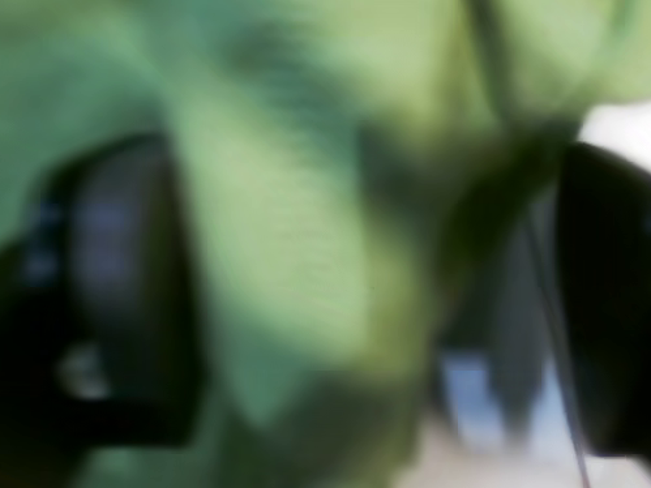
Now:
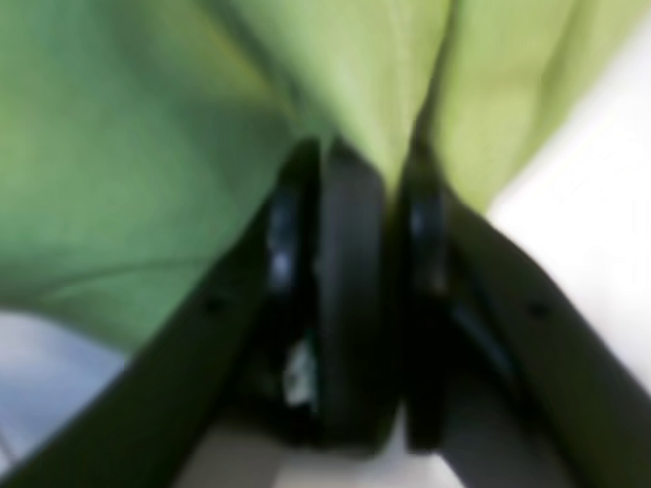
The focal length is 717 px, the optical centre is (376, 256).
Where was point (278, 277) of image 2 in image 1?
on the gripper
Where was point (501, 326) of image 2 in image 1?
on the gripper
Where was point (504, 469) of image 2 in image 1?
on the gripper
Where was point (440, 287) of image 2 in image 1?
on the gripper
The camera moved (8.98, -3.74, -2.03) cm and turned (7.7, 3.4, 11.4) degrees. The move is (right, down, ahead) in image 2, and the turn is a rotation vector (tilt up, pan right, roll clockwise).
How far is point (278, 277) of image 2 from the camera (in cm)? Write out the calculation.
In image 1: it moves with the camera, so can't triangulate
Depth ≈ 8.9 cm
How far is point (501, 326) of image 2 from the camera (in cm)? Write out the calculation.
In image 1: it moves with the camera, so can't triangulate
Depth ≈ 7.9 cm
